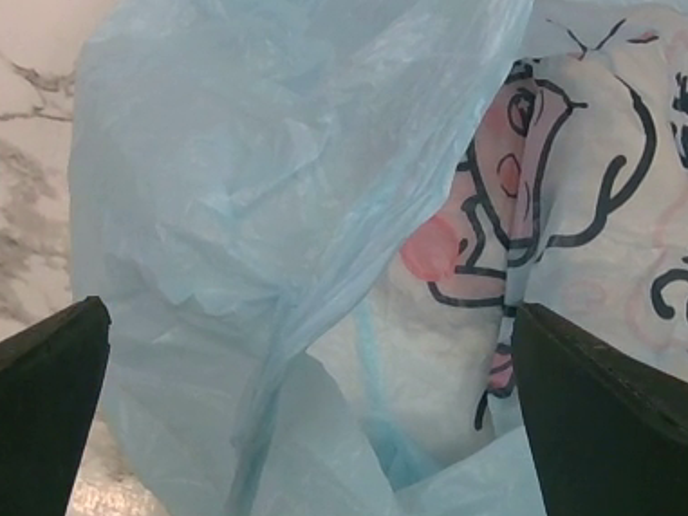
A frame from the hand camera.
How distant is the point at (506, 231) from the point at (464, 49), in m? ~0.189 m
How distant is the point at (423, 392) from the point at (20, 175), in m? ~0.202 m
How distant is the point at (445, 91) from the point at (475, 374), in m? ~0.198 m
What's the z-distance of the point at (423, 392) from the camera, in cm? ~32.2 cm
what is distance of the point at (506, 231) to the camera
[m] ~0.333 m
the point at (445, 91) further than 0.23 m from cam no
